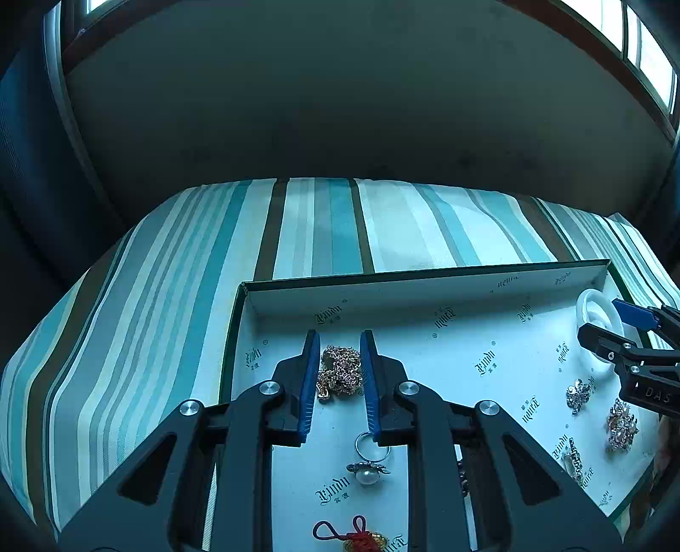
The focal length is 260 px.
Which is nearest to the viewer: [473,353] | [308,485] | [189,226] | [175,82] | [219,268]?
[308,485]

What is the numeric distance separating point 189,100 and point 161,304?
0.417m

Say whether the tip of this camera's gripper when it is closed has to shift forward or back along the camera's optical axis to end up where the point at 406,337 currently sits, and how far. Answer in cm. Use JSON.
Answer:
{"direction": "forward", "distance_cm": 2.6}

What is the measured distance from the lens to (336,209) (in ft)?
0.856

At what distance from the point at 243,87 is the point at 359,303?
1.473ft

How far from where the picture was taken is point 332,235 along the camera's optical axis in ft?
0.786

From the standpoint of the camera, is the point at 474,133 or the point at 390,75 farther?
the point at 474,133

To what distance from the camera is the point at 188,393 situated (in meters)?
0.141

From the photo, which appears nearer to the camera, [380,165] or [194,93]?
[194,93]

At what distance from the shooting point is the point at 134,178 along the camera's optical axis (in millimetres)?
459

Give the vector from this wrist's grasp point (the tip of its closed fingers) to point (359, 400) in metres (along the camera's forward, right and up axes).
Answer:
(0.002, 0.011, -0.035)

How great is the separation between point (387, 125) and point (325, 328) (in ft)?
1.427

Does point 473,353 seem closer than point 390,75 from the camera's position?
Yes

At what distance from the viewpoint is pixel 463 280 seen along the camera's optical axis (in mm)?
152

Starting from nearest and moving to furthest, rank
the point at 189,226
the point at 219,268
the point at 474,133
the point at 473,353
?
the point at 473,353
the point at 219,268
the point at 189,226
the point at 474,133

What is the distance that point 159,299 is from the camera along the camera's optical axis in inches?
7.59

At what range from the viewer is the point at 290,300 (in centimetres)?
15.0

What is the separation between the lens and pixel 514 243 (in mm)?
218

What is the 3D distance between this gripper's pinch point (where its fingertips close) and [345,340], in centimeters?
2.6

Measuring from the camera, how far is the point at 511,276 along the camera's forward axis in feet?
0.508

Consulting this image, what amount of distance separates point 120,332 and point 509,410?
0.309 m

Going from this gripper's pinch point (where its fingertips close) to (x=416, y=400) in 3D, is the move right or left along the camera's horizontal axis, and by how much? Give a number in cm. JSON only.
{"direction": "right", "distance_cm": 2.3}

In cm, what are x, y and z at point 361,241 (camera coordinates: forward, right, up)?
(22.8, 1.9, 2.9)

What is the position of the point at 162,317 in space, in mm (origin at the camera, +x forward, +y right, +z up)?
(182, -149, -36)

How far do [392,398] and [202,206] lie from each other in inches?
11.63

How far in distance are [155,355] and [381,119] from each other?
49.8cm

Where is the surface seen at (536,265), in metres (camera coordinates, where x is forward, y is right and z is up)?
(0.153, 0.145, 0.007)
